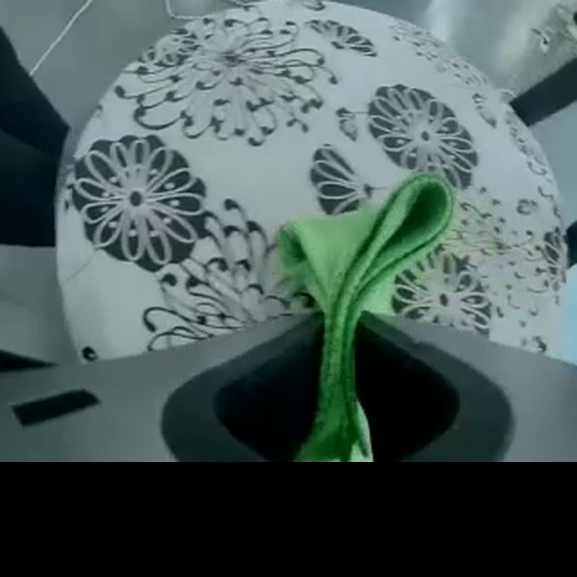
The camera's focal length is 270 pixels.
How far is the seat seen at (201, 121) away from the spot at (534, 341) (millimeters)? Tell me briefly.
About 279 mm, straight-line.
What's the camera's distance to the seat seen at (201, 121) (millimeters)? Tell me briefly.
171 mm or so.
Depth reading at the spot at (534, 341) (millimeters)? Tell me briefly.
The spot at (534, 341) sits about 143 mm away.
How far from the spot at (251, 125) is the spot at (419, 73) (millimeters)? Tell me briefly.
Straight line: 152 mm.
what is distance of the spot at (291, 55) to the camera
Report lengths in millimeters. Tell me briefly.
It's 187 mm away.
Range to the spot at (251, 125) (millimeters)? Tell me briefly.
175 mm from the camera.
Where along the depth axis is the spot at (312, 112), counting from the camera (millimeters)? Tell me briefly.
Roughly 181 mm.
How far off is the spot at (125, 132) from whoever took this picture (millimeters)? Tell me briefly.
It's roughly 163 mm from the lens.
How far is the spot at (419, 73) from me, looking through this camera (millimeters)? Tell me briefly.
About 190 mm.
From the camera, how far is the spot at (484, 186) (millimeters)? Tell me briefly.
Roughly 174 mm.
